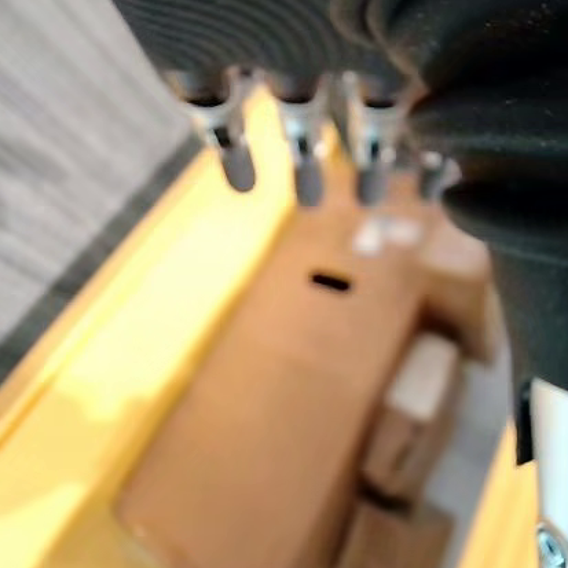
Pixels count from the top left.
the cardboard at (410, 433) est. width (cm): 8.9
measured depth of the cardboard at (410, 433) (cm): 47.7
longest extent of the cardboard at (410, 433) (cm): 19.8
